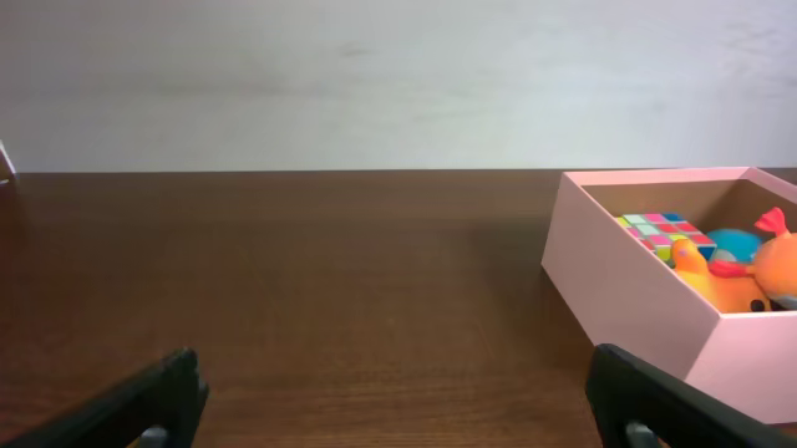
fingertips to the colour-tiled puzzle cube along approach axis: 10.1 inches
gripper lateral delta to the blue toy @ (737,243): right: 11.5 inches
remaining stroke from the jaw tips to the orange toy @ (773,269): 6.3 inches
L/R offset from the jaws to the colour-tiled puzzle cube: right: 9.2 inches
